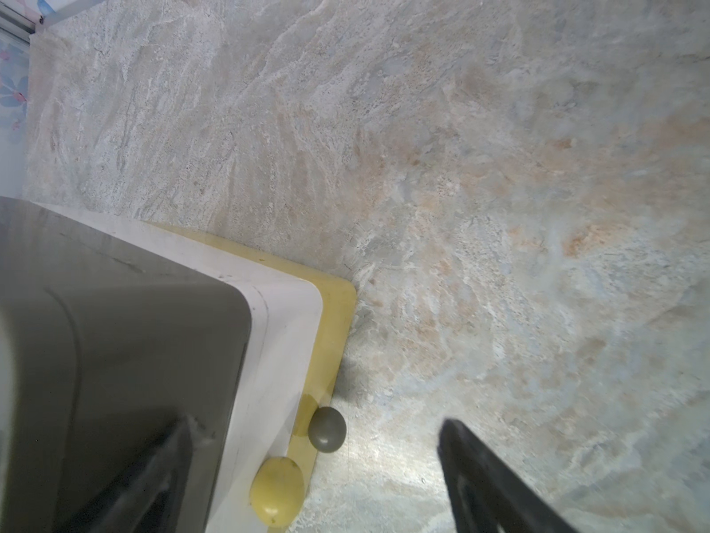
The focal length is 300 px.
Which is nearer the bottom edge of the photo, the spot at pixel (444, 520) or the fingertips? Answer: the spot at pixel (444, 520)
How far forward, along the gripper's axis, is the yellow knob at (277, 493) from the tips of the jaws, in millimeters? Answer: 29
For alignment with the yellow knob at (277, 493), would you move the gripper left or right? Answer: left
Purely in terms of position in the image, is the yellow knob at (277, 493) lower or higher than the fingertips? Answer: lower
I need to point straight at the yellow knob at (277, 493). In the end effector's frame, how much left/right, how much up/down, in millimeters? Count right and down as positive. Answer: [-25, 83]
